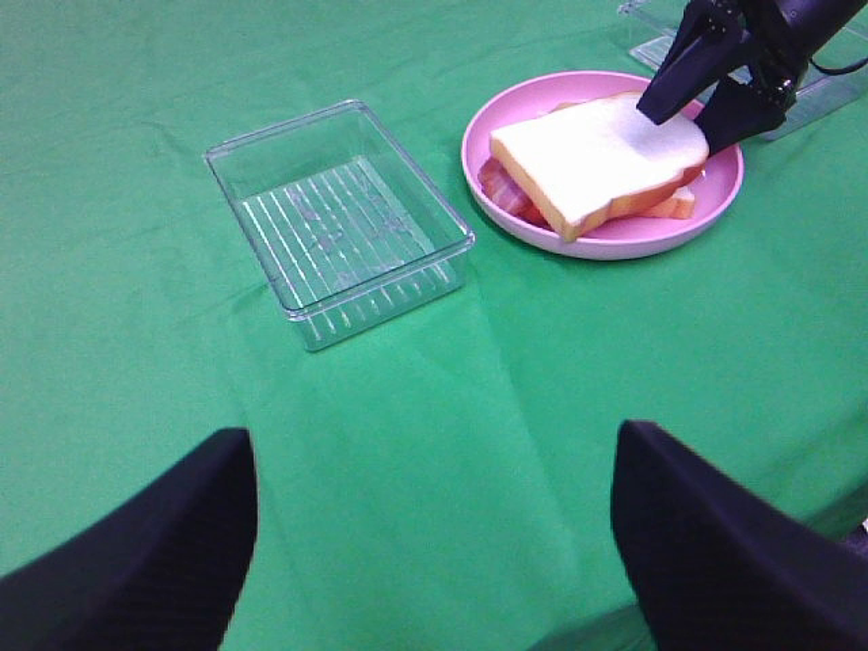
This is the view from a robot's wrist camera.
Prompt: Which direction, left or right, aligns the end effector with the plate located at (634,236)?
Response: right

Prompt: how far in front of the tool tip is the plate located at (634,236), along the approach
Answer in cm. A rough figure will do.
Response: 37 cm

